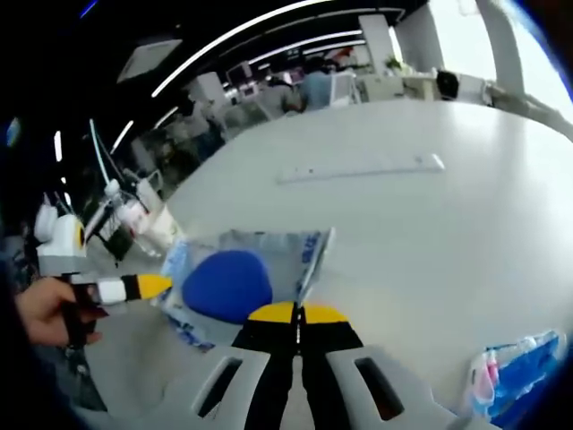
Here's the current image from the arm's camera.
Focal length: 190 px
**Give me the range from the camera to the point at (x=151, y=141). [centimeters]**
339.3 centimeters

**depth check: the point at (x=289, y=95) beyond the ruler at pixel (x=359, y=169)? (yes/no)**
Yes

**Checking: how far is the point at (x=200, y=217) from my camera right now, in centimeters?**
35.7 centimeters

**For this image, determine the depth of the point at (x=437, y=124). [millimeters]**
360 millimeters

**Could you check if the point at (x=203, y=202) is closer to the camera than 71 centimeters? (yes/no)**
Yes

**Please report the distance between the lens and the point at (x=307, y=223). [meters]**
0.244 meters

